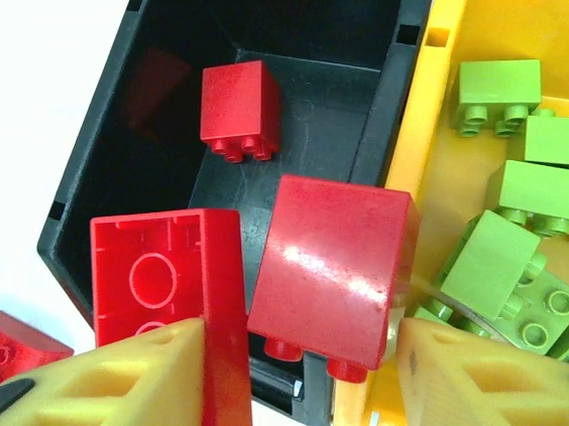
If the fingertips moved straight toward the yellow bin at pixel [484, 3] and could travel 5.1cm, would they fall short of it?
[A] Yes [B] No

A

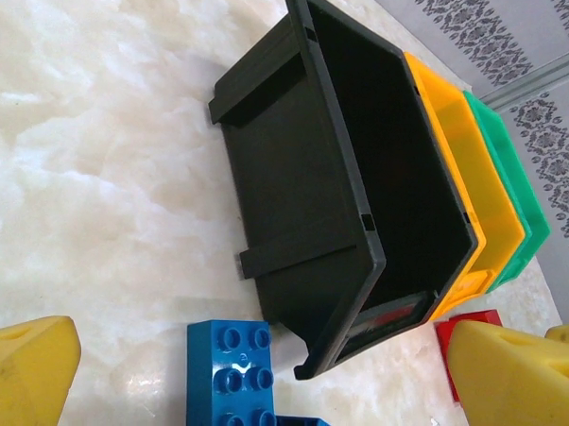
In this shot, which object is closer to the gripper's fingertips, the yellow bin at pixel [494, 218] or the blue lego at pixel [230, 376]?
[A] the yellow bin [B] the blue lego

B

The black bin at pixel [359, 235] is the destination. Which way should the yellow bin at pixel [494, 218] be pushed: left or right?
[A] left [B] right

A

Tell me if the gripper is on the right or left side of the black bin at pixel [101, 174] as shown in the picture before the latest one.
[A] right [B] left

A

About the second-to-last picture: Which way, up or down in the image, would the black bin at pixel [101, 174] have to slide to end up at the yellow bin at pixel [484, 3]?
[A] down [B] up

B

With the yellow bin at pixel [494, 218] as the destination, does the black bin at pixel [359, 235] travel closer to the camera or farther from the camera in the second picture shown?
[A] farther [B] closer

A

